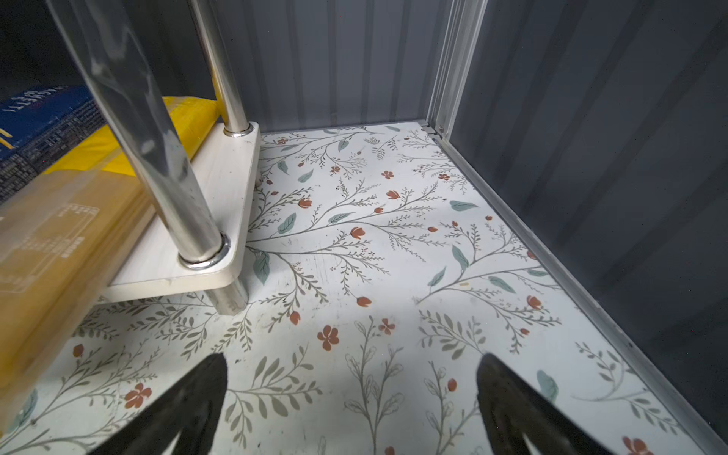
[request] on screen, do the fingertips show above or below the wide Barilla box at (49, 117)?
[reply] below
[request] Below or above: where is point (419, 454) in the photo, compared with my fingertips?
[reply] below
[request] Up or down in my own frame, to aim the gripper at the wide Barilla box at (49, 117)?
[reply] up
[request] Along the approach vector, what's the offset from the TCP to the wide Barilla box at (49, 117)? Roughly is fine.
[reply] 17 cm
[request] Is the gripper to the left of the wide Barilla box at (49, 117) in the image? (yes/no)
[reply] no
